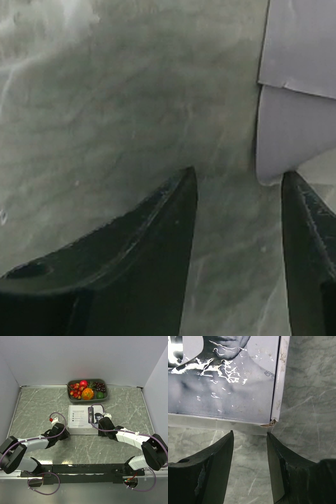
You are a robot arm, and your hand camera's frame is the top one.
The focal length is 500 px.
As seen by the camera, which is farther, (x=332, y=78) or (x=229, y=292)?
(x=229, y=292)

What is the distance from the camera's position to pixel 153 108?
0.147m

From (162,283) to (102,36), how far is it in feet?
0.226

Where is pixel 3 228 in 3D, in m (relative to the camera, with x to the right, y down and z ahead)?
(-0.043, 0.016, 0.144)

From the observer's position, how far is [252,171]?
16.2 centimetres

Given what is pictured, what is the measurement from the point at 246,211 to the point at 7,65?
0.276ft

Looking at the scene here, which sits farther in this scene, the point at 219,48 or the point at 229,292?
the point at 229,292

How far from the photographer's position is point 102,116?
14.4cm

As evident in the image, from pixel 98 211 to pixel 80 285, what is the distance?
0.264 ft

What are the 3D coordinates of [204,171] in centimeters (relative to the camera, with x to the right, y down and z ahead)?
(1.2, 0.1, 15.7)

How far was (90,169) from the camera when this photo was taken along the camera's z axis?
14.6cm

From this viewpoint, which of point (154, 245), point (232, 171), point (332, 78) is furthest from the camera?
point (232, 171)

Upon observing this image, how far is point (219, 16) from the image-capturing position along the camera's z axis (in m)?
0.146

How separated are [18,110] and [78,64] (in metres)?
0.019

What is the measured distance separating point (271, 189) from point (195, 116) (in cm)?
3.8

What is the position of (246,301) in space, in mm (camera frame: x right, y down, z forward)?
(27, 46, 173)

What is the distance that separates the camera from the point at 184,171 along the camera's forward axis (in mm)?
146

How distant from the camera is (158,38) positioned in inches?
5.61

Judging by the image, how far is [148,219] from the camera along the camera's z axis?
10.5cm

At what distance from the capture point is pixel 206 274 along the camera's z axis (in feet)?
0.545

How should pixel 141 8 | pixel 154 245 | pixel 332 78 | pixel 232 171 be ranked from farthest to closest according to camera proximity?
pixel 232 171
pixel 141 8
pixel 332 78
pixel 154 245

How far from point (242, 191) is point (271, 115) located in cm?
2.9
